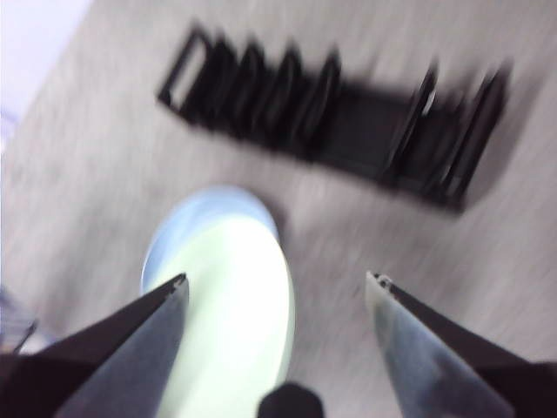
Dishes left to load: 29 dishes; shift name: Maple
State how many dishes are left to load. 29 dishes
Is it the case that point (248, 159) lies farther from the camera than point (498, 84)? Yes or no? yes
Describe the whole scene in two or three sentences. A black rack with upright dividers sits on a greyish surface near the top of the view. Below it, at the lower left, are blurry, rounded pale green and light blue shapes that look like dishware. Two dark gripper fingers with greyish tips reach in from the bottom corners.
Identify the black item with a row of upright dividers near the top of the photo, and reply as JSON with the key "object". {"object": "rack"}
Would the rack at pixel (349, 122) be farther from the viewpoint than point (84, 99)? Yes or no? no
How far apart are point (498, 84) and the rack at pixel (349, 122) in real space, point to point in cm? 17.1 centimeters
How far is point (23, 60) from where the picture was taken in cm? 78.0 centimeters
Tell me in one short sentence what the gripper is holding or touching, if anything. A pale green, rounded object is right by the left finger, but it isn't clear whether it's being gripped.
